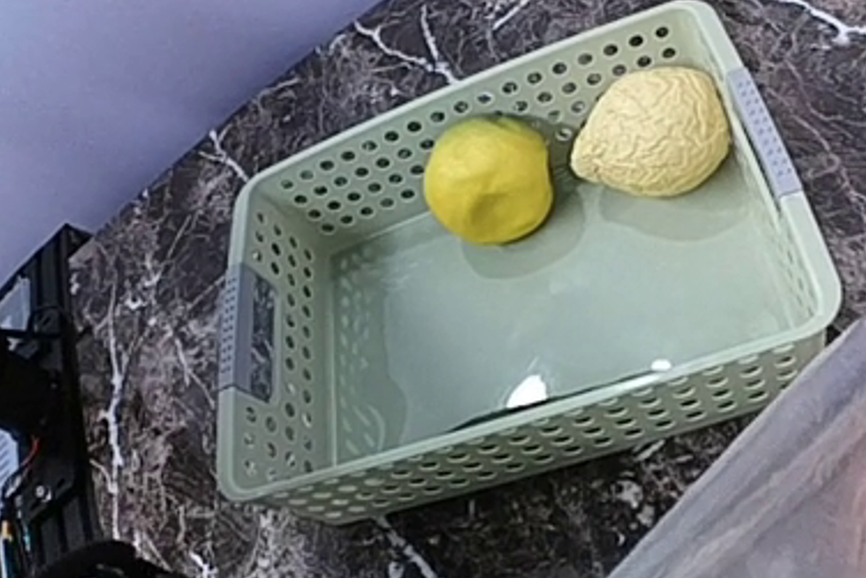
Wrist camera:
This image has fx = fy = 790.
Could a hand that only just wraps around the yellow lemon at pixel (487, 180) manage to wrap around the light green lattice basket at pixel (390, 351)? no
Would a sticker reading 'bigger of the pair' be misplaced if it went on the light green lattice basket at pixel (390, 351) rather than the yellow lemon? no
